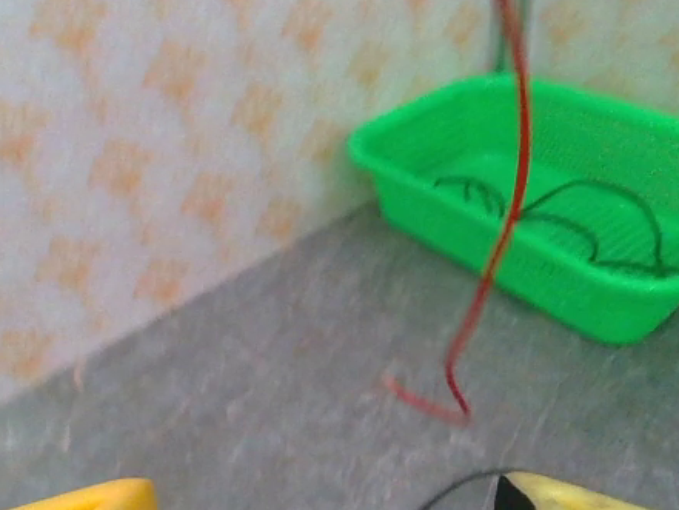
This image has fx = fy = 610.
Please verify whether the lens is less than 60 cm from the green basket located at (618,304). Yes
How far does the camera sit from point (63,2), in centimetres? 43.5
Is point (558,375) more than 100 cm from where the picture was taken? No
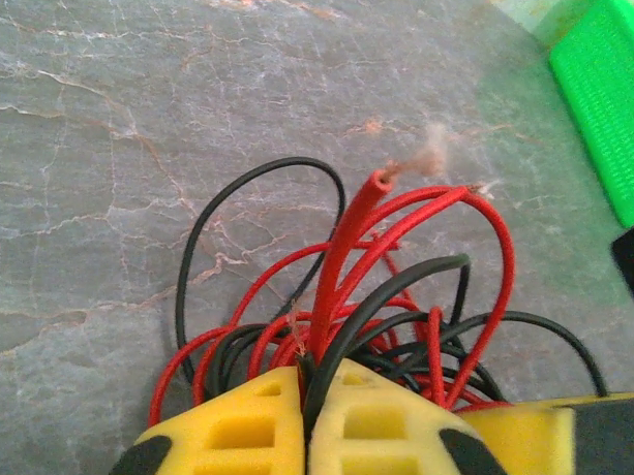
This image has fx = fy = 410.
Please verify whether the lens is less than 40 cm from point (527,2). No
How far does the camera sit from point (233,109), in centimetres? 20.9
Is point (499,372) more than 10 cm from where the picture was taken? Yes
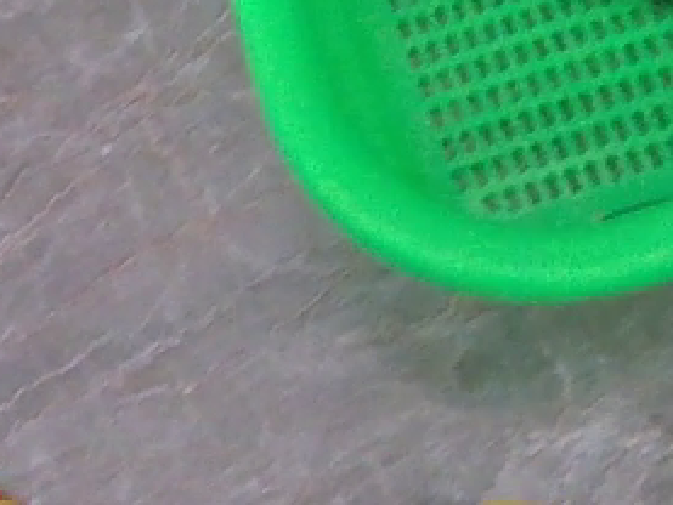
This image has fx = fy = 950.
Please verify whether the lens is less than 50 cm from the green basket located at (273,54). Yes
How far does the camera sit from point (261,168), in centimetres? 32.2
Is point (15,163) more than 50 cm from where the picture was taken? No
